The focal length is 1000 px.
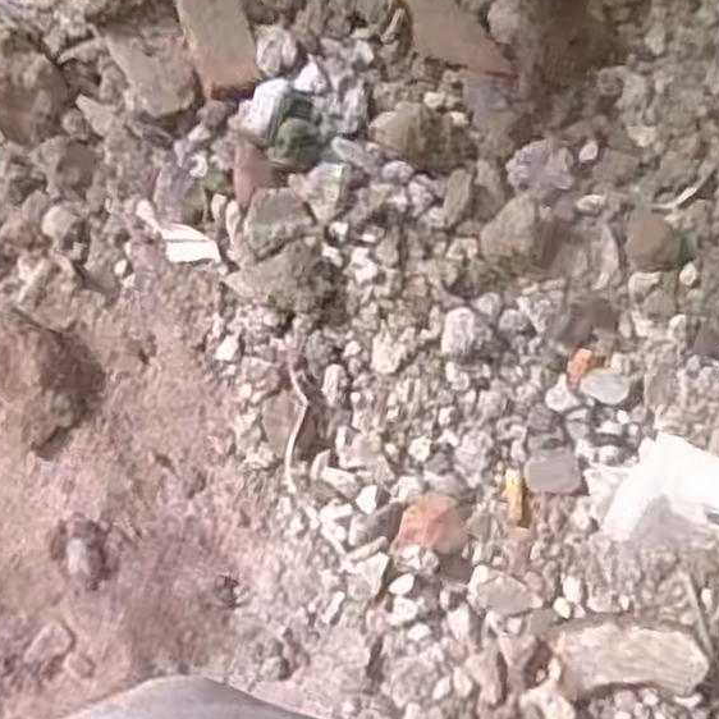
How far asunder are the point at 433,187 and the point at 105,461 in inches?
9.81

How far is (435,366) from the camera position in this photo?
0.560 m

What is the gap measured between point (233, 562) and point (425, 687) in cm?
12.7

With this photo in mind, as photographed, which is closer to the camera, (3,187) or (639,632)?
(639,632)

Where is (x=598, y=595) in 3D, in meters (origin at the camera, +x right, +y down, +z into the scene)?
(0.129, 0.127, 0.541)

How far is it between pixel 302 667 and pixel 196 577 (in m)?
0.079

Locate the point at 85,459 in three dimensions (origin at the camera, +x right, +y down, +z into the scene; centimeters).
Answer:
(-15.8, 5.8, 58.4)

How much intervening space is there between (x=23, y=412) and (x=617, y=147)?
386mm

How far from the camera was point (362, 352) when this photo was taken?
56.5cm

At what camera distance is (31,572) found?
22.55 inches

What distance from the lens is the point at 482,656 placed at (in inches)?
21.17

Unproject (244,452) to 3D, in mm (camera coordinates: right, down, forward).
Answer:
(-65, 53, 574)

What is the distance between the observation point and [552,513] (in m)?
0.552

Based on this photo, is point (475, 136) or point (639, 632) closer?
point (639, 632)

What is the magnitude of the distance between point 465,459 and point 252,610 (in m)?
0.145

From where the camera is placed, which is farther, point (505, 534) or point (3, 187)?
point (3, 187)

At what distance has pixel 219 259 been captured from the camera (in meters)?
0.569

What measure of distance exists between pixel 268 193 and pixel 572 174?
0.184 metres

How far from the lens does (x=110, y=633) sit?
57.4 cm

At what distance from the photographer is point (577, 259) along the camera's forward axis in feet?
1.952

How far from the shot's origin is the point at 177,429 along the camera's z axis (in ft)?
1.929
